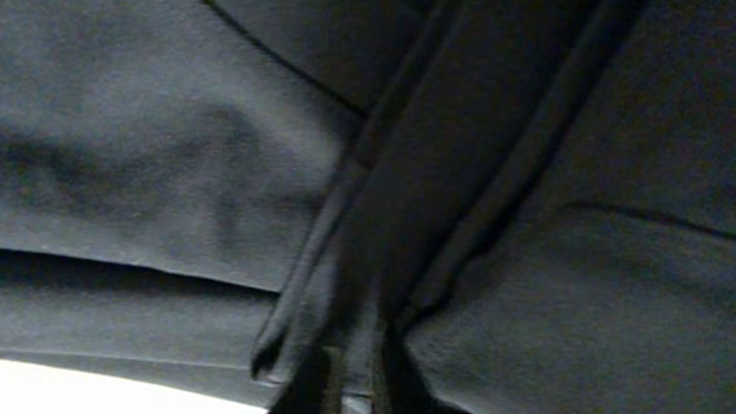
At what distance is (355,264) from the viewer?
0.094 metres

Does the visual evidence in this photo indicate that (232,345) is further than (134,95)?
Yes

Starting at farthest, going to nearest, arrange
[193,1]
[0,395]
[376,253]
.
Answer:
[0,395], [376,253], [193,1]

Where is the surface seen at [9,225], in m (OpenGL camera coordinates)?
(-0.076, -0.004, -0.087)

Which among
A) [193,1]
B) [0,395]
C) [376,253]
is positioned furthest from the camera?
[0,395]

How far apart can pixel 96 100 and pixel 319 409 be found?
0.074 m

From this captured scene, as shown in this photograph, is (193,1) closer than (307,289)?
Yes

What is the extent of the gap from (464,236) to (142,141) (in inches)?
2.85

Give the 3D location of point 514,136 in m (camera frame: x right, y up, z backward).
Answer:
(0.030, 0.015, -0.087)

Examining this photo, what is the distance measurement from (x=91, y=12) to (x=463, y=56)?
0.231 ft

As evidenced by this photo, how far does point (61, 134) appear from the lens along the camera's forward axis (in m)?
0.086

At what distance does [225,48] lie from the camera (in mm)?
76

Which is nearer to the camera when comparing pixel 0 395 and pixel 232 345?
pixel 232 345

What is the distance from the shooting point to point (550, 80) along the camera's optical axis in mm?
84

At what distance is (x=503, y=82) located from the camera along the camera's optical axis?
0.083 metres

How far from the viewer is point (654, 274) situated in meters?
0.100

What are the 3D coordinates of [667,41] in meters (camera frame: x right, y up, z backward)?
(0.057, 0.032, -0.080)

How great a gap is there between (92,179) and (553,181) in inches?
3.84

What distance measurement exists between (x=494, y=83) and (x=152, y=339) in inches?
3.82

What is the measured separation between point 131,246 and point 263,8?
2.25 inches

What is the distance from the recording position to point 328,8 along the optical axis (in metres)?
0.076

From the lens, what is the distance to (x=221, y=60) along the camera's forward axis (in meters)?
0.078

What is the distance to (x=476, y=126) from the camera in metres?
0.086
